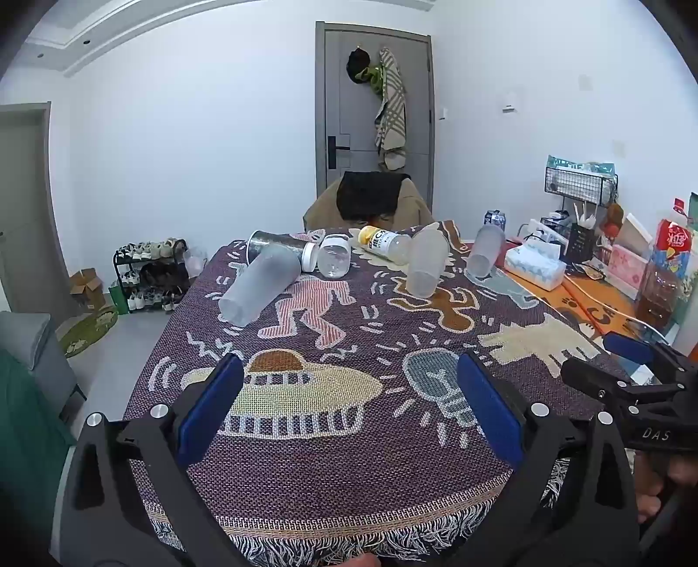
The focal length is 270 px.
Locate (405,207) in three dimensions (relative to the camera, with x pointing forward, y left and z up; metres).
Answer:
(1.070, -0.231, 0.296)

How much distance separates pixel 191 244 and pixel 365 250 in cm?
166.5

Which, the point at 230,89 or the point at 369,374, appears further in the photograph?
the point at 230,89

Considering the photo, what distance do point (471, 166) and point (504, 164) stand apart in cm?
31.7

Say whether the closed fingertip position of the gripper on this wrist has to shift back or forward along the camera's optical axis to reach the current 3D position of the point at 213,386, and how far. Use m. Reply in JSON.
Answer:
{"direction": "back", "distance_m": 0.049}

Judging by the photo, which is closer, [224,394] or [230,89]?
[224,394]

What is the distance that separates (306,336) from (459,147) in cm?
167.4

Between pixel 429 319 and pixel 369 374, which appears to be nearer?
pixel 369 374

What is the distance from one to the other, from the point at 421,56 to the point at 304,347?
7.284ft

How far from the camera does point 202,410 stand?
70mm

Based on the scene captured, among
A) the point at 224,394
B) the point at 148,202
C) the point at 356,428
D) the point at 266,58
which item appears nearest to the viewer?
the point at 224,394

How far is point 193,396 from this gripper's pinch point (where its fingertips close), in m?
0.078

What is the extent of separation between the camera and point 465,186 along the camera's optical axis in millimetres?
1533

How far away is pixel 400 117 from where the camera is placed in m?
1.565

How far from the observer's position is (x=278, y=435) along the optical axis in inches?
8.66

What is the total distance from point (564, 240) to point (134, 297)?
2623 millimetres

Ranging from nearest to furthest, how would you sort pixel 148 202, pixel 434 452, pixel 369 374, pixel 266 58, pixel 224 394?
pixel 224 394 → pixel 434 452 → pixel 369 374 → pixel 266 58 → pixel 148 202

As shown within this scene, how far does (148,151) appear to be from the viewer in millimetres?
1392

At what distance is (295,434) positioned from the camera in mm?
222

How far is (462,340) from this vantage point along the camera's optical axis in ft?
1.130

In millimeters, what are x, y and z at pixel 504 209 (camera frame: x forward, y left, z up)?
(1218, -819, 372)

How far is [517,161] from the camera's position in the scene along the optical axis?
103.9 centimetres

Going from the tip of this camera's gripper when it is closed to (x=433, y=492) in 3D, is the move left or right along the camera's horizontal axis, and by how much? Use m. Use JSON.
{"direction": "right", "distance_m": 0.070}

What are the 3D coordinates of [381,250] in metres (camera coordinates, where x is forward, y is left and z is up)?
(0.601, -0.072, 0.066)

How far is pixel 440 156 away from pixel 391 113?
0.491m

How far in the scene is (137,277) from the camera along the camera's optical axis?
62.35 inches

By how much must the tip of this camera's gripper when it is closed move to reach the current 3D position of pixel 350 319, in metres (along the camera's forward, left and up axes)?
(0.274, -0.003, -0.025)
